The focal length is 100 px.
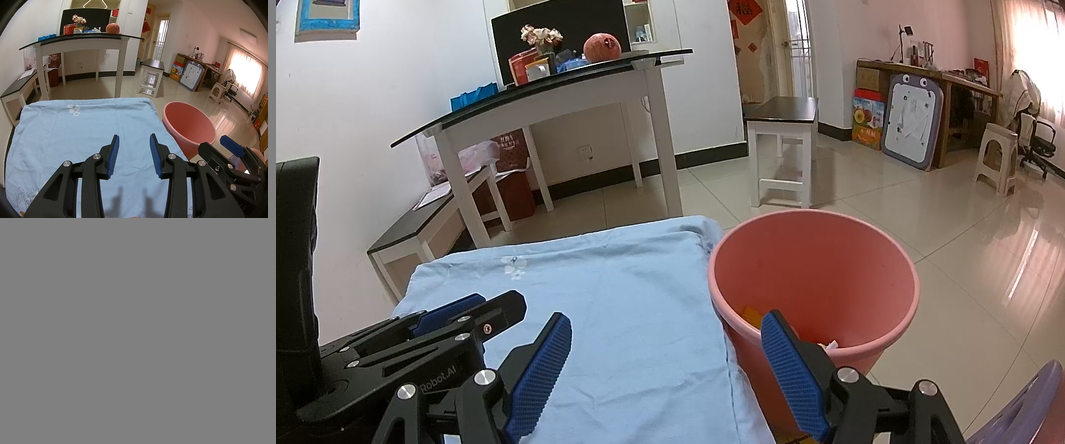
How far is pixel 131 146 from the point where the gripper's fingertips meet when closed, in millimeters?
120

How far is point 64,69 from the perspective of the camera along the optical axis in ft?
4.574

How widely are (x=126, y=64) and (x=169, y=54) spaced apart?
4.341ft

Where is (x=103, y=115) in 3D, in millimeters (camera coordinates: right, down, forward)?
(-95, 16, 311)

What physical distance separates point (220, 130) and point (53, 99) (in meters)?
2.506

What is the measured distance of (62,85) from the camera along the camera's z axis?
4.561 ft

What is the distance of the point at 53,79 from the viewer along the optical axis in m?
1.242

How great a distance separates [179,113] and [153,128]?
0.177 m

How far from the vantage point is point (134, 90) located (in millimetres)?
1612

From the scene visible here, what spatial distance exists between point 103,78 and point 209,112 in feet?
6.832

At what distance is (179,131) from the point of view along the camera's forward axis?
0.453 meters

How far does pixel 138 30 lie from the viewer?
5.101 feet

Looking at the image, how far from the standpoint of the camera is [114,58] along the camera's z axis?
1739 millimetres

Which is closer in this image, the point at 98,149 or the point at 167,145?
the point at 98,149

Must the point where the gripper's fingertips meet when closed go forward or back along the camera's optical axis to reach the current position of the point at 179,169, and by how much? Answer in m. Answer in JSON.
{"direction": "back", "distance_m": 0.069}

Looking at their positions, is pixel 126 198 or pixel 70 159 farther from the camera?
pixel 70 159

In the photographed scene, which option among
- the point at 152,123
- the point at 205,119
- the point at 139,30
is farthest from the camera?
the point at 139,30

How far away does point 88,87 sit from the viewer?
1447mm

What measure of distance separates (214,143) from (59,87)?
2429mm

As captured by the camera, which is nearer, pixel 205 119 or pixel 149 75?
pixel 205 119

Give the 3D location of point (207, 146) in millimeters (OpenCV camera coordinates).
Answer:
(84, 42, 91)

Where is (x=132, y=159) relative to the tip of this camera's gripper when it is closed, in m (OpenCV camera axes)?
(-0.004, 0.074, 0.079)

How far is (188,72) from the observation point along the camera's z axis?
2.140 metres

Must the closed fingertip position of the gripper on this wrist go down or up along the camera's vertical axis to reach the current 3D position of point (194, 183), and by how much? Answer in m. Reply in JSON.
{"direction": "down", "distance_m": 0.022}

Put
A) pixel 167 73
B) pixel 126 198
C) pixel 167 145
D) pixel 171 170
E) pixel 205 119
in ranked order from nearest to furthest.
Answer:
pixel 171 170
pixel 126 198
pixel 167 145
pixel 205 119
pixel 167 73

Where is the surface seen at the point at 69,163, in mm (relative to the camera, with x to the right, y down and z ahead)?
(-52, 42, 62)

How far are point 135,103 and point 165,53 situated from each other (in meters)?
2.738
